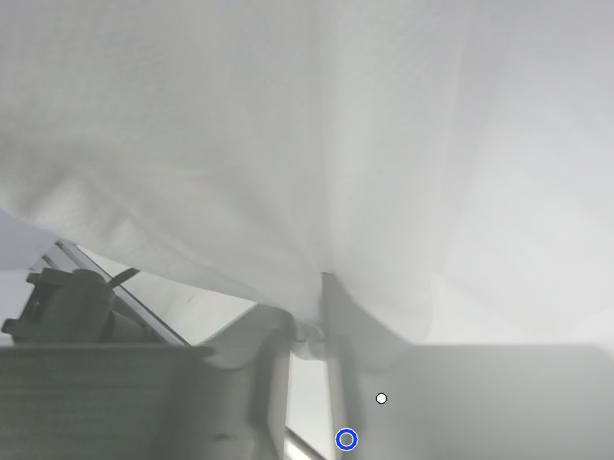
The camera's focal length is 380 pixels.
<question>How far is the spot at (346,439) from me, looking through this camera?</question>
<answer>0.065 metres</answer>
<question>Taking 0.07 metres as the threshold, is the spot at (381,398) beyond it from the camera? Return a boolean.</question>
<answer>False</answer>
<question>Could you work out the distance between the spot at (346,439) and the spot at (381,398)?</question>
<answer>0.027 metres</answer>
